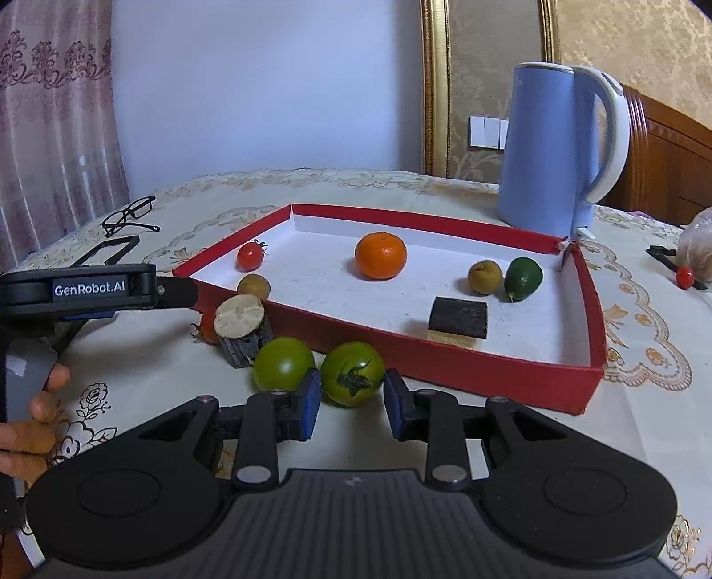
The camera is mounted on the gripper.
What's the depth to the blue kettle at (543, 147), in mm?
330 millimeters
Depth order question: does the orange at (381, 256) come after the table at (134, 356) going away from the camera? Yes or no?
yes
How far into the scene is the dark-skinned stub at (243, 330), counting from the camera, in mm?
188 millimeters
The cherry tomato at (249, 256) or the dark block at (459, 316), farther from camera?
the cherry tomato
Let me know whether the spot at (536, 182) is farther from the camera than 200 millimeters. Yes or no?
yes
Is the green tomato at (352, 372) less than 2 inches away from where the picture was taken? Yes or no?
no
